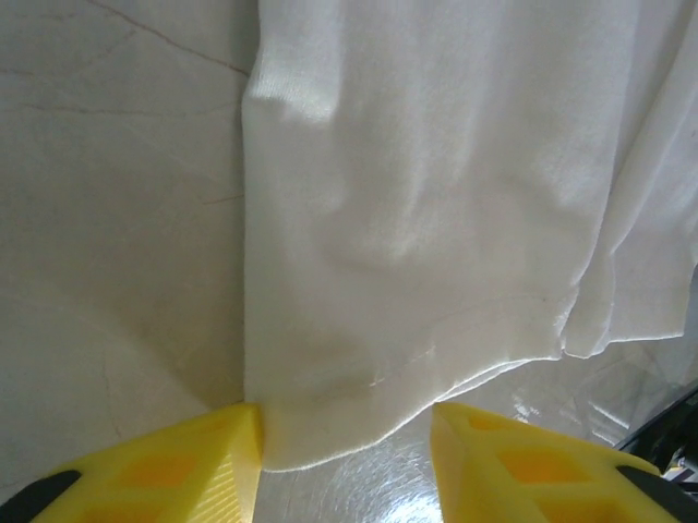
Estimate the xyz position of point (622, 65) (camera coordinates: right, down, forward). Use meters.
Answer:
(0.078, -0.055, 0.118)

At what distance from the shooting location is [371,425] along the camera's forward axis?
102 mm

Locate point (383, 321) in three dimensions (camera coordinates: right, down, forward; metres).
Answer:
(0.010, 0.014, 0.104)

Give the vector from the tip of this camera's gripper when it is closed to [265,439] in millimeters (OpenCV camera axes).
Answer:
(-18, 4, 2)

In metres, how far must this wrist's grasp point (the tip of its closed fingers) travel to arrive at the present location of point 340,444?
0.009

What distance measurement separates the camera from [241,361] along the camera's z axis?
0.310ft

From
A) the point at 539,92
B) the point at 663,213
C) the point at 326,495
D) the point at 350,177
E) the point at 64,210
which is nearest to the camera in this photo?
the point at 64,210

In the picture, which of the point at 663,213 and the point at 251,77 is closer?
the point at 251,77

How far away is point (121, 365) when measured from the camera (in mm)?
79

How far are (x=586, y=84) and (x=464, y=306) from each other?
0.069 meters

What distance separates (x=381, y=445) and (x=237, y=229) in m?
0.092

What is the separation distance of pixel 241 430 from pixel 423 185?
65 mm

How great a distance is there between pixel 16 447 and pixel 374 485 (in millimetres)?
107

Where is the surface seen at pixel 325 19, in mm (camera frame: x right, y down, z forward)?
(-3, -42, 73)

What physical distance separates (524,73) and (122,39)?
0.298 ft

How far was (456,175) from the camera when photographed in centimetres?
10.6

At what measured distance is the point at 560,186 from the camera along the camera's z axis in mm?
123

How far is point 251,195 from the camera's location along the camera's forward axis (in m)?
0.079

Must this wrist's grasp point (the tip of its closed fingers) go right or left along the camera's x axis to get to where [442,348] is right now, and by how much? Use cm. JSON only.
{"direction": "right", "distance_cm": 2.6}

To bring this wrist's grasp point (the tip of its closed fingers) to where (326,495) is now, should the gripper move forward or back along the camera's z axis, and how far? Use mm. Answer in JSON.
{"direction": "forward", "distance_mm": 38}

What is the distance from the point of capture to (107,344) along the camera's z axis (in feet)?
0.249

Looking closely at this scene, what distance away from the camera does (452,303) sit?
0.385 ft

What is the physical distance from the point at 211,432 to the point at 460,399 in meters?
0.105

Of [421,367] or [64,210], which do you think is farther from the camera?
[421,367]

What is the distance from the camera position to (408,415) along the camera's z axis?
108 mm

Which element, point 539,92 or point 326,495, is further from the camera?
point 326,495

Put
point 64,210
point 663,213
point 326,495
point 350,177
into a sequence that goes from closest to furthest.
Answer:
1. point 64,210
2. point 350,177
3. point 326,495
4. point 663,213
